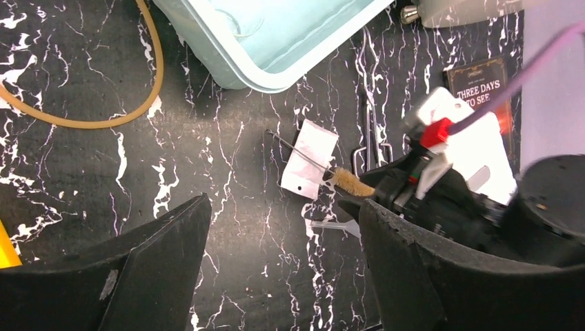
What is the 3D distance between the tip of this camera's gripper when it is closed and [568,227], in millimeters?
163

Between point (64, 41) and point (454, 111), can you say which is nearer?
point (454, 111)

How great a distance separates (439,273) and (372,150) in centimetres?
40.3

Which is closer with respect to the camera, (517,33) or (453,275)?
(453,275)

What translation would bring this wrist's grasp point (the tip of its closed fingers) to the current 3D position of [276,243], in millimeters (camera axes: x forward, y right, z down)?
(247, -12, 81)

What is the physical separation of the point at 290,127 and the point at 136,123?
0.183 metres

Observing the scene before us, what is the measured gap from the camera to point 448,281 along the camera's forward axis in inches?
2.68

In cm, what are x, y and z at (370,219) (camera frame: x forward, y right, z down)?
(13.0, 3.7, 2.2)

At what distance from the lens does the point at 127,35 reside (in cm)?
30.9

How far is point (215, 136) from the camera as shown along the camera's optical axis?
0.355 metres

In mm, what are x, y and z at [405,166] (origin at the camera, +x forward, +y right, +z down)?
(305, 122, -2)

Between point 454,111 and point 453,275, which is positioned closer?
point 453,275

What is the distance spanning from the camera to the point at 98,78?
0.985ft

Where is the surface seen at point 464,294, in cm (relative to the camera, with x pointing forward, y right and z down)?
(6.2, 3.7, 2.7)

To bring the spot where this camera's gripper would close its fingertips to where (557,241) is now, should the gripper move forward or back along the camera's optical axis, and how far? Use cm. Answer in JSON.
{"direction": "forward", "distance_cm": 2.6}

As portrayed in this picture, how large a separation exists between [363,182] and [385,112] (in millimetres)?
148

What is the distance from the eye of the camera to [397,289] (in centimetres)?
9.9

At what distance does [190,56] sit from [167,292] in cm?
30.1

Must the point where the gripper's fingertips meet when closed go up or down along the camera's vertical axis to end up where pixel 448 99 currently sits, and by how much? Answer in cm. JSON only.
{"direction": "up", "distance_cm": 6.9}

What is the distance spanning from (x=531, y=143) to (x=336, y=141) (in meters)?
0.509

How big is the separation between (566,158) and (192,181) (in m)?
0.328

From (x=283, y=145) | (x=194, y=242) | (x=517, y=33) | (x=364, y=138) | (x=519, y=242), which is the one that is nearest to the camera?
(x=194, y=242)

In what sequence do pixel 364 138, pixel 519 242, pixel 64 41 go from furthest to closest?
1. pixel 364 138
2. pixel 64 41
3. pixel 519 242

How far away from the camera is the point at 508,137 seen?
0.590 metres

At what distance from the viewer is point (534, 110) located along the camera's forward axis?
633 mm

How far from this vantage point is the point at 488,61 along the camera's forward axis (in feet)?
1.805

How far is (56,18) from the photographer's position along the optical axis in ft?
0.929
